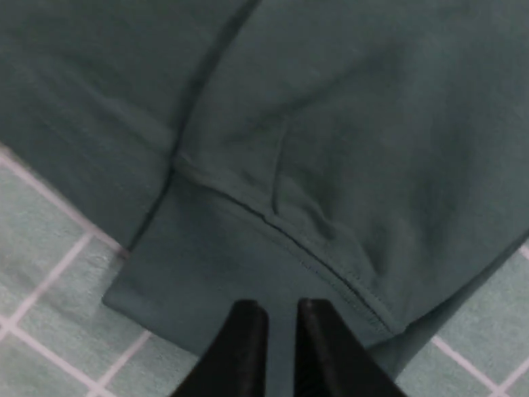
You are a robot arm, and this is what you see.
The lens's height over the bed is 0.212 m.
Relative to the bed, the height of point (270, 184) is 0.000 m.
